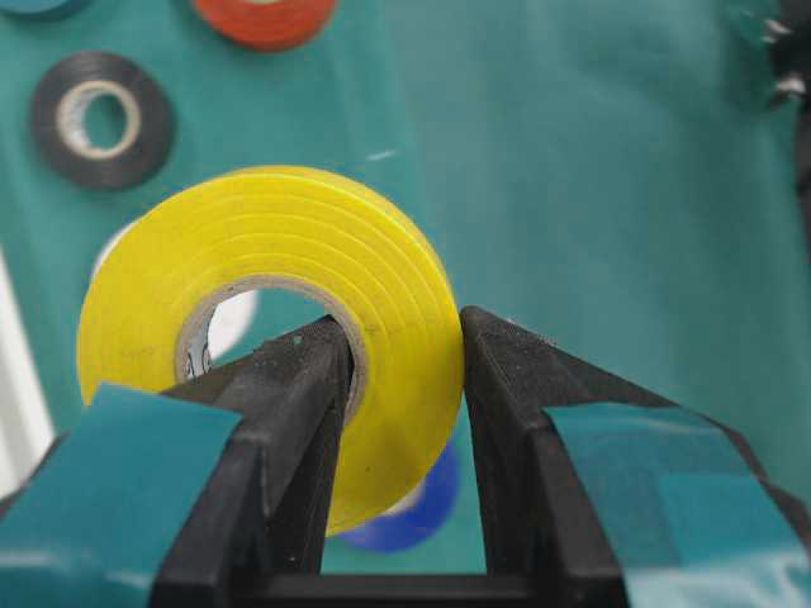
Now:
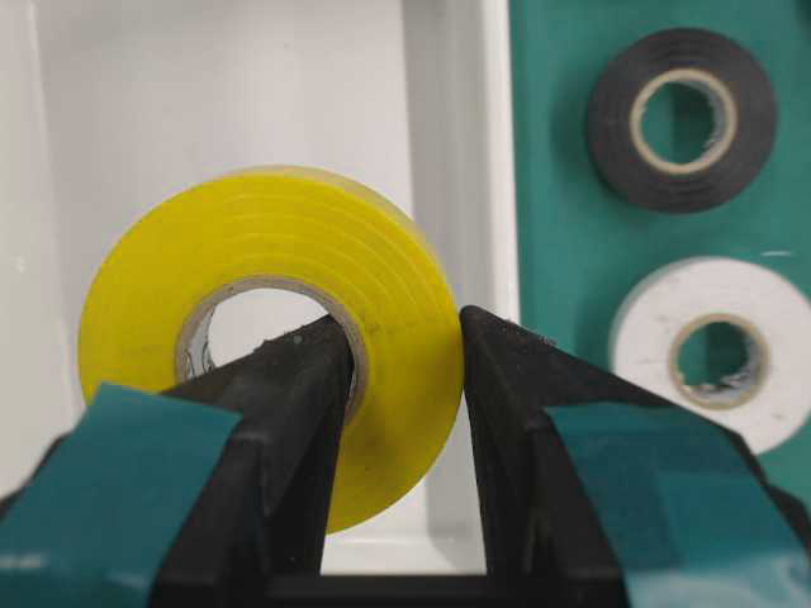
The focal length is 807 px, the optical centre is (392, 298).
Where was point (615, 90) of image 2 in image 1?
[46, 106]
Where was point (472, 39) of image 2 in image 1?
out of view
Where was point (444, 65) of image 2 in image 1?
out of view
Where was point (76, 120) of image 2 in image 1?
out of view
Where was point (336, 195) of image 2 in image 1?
moved
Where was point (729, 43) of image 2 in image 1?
[120, 59]
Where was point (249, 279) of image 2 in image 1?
moved
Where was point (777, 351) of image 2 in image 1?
hidden
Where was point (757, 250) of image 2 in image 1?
hidden
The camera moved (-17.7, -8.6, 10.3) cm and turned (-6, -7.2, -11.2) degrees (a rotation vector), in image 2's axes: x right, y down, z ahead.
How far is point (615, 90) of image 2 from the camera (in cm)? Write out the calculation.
Match in image 1: (46, 106)
Lens distortion: small
Corrected for the turn = (46, 106) rotated by (6, 7.2, 11.2) degrees = (201, -30)
Parallax in x = 201 − 615 = -414 px
Pixels from centre = 201 − 392 = -191 px
Depth = (focal length × move right − pixels from centre × move ahead) / parallax = (807 × (-17.7) − (-191) × 10.3) / (-414) = (-14283.9 − (-1967.3)) / (-414) = -12316.6 / (-414) = 29.8 cm
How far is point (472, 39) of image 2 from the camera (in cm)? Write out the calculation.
Match in image 1: out of view, so can't triangulate
Estimated depth ≈ 30.4 cm
